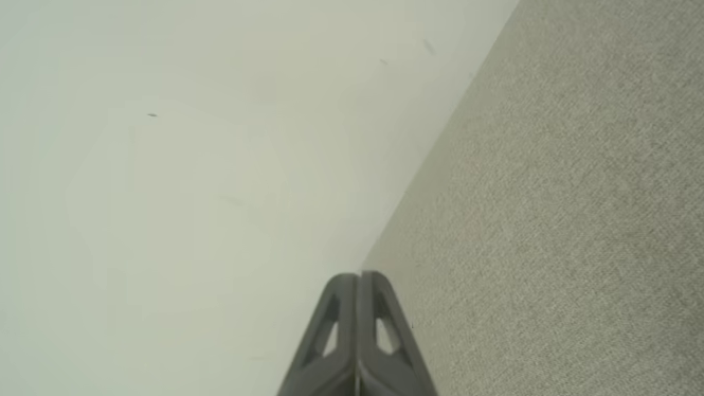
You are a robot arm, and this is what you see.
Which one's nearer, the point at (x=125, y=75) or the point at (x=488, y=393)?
The point at (x=488, y=393)
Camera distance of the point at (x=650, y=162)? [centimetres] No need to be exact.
About 19cm
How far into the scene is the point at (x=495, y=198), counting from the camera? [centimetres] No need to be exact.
About 31cm
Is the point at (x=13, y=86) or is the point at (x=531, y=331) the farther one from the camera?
The point at (x=13, y=86)
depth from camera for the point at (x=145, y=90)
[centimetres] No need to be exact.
About 54cm
